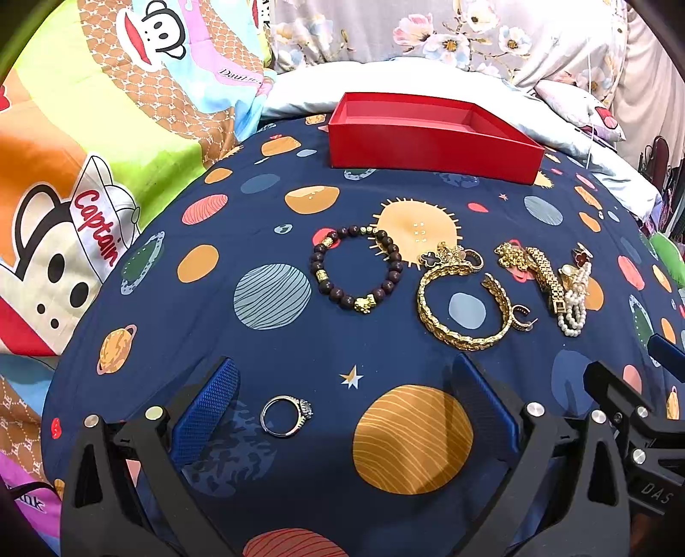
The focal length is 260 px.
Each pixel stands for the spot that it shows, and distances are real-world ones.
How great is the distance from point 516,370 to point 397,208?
14.0 centimetres

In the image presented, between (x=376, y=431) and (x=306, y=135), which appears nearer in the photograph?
(x=376, y=431)

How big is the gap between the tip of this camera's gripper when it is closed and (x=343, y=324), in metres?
0.01

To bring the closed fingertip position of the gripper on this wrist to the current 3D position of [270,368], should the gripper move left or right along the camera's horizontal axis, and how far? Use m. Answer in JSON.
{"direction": "left", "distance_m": 0.035}

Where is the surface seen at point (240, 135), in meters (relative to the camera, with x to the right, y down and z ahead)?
(-0.175, -0.244, 0.379)

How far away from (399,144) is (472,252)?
134 mm

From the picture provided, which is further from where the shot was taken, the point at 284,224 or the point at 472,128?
the point at 472,128

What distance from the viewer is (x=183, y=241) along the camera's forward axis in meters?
0.19

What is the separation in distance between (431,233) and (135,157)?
302 millimetres

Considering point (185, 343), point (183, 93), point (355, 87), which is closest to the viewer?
point (185, 343)

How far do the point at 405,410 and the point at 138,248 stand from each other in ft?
0.83

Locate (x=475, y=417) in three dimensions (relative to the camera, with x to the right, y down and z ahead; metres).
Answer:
(0.051, 0.054, 0.082)

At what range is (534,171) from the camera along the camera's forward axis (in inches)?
8.80

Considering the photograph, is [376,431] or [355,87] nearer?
[376,431]

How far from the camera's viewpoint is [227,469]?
3.36 inches

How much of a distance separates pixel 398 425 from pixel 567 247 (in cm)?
21.4

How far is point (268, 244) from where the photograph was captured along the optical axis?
18.1 cm

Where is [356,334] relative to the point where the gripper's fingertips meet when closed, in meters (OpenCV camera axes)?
(0.007, -0.006, 0.003)

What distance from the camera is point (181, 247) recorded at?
18.6 cm

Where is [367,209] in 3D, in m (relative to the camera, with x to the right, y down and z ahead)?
(0.020, -0.054, 0.203)

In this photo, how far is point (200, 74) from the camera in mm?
368

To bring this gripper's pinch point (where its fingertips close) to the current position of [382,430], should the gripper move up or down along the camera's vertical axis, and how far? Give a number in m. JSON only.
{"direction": "down", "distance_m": 0.031}

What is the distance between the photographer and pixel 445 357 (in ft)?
0.40

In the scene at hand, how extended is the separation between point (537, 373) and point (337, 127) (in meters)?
0.25

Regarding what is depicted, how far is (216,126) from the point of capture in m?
0.33

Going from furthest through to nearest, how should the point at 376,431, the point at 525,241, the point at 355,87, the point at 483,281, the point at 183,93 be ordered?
the point at 355,87 → the point at 183,93 → the point at 525,241 → the point at 483,281 → the point at 376,431

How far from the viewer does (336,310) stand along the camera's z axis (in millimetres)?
143
